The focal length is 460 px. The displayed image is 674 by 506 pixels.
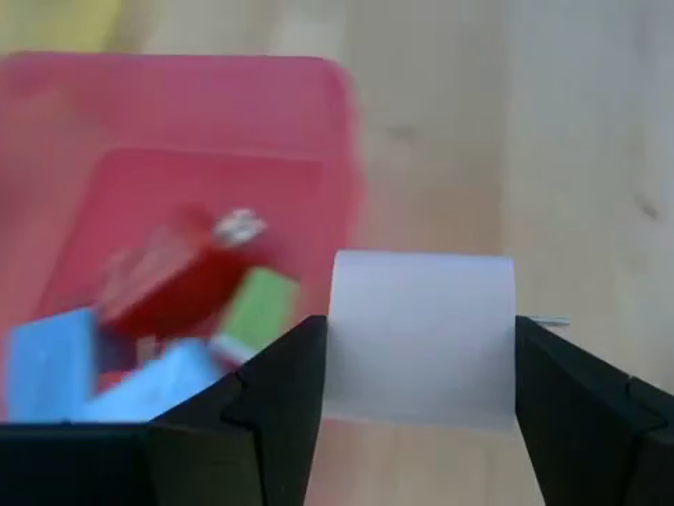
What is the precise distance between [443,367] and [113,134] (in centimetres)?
25.5

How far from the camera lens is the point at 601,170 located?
20.7cm

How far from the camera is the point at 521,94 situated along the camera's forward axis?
231 mm

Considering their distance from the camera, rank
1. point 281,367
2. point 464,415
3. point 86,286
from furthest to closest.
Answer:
point 86,286, point 464,415, point 281,367

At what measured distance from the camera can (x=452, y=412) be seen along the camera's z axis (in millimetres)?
99

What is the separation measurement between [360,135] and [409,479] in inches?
6.69

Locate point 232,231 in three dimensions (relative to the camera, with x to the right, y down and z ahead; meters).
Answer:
(-0.048, -0.010, 0.214)

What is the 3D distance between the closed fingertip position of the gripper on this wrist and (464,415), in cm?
2.1

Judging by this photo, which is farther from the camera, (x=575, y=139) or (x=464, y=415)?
(x=575, y=139)

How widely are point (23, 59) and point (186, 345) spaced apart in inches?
6.61

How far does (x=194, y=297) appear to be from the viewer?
21.1cm

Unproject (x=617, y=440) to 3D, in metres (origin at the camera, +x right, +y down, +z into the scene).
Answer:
(0.039, 0.026, 0.060)

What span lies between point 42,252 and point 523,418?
0.911 feet

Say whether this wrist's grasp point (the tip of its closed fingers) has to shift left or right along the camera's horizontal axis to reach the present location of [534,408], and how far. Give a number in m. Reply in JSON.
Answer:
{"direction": "right", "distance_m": 0.020}

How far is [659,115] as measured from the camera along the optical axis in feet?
0.685

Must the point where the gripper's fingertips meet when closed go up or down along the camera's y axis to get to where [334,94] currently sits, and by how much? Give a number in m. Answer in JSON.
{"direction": "up", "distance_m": 0.088}

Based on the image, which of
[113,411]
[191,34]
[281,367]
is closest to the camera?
[281,367]

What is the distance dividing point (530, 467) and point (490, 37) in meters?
0.219

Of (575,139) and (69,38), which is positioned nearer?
(575,139)

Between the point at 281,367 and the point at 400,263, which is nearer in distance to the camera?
the point at 281,367

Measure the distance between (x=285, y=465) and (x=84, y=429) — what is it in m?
0.045

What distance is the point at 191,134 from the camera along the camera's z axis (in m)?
0.263

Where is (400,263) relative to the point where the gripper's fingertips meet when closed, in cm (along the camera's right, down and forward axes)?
(-0.3, -1.8, 0.3)

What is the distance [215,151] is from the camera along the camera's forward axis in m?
0.266

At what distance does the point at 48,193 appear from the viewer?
0.874ft

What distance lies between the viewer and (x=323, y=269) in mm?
224

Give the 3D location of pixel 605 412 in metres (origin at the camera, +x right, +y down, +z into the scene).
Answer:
(0.039, 0.023, 0.062)
